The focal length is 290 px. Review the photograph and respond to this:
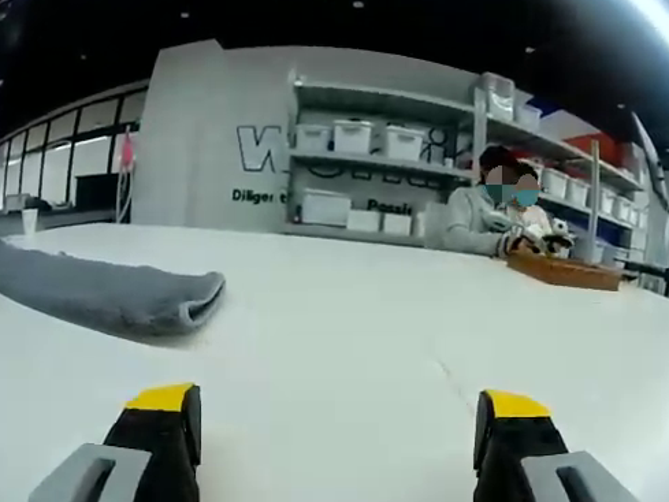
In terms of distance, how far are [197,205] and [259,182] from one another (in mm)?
672

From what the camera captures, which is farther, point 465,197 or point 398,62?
point 398,62

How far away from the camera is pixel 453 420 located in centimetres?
14.2

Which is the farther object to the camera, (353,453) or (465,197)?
(465,197)

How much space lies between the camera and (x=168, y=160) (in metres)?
2.46

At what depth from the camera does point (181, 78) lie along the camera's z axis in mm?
2321

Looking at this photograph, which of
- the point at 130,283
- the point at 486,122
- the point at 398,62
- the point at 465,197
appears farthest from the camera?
the point at 398,62

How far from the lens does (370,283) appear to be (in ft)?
1.50

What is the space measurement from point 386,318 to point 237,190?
2627 mm

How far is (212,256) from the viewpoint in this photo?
0.55 m

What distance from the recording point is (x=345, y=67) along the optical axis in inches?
98.78

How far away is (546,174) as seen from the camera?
2.10 metres

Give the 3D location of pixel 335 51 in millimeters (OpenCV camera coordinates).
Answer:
(24, -2070, 2483)

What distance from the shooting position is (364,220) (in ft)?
7.37

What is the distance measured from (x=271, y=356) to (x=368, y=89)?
2218 mm

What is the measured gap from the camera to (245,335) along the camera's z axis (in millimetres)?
235

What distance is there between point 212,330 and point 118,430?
17.5cm

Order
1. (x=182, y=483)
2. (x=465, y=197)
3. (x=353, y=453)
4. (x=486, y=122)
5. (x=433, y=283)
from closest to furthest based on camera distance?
(x=182, y=483)
(x=353, y=453)
(x=433, y=283)
(x=465, y=197)
(x=486, y=122)

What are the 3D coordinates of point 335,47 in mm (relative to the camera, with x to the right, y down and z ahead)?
(25, -2130, 2480)

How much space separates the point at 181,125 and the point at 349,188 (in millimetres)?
1821

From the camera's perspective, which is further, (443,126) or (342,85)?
(443,126)

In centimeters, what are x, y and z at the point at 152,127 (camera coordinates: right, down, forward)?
(-186.4, -129.1, 236.3)

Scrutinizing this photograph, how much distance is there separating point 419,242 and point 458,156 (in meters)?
1.06
